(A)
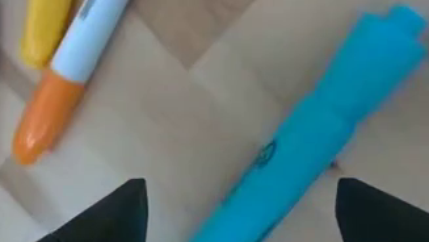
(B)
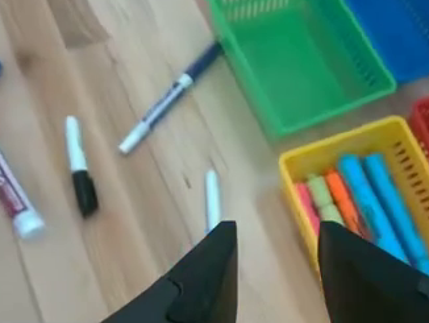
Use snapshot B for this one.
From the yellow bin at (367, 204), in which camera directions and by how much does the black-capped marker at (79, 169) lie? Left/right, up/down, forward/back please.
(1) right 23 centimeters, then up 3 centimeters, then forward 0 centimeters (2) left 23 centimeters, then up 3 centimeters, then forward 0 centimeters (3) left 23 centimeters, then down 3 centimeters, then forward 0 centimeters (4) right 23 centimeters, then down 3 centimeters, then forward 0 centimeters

(2)

